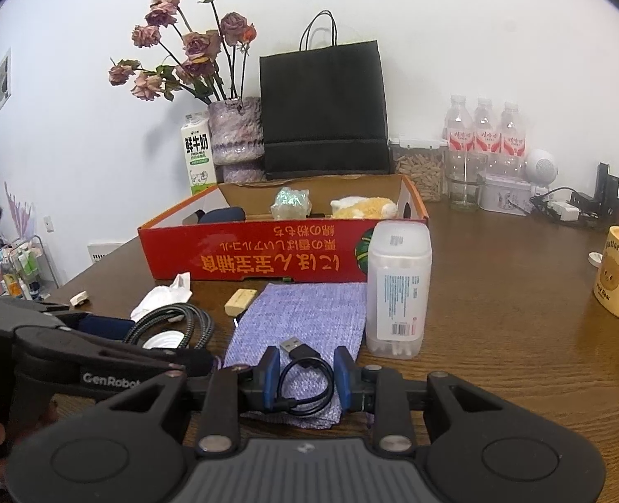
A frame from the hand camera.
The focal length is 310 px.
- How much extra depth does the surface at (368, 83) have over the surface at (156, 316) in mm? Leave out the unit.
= 262
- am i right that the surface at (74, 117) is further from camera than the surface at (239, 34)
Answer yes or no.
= Yes.
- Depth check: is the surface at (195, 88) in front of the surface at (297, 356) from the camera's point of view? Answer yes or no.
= No.
